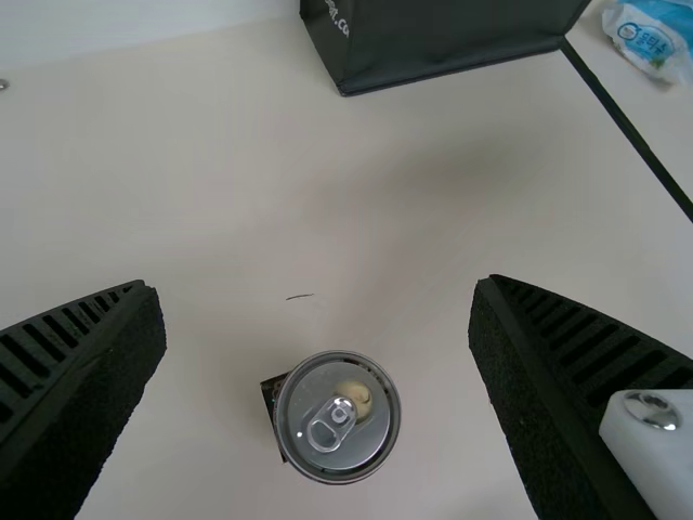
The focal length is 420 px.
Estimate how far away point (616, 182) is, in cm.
43.2
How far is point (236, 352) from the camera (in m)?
0.330
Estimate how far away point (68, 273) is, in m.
0.341
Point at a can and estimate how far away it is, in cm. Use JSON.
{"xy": [322, 379], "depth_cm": 18.7}
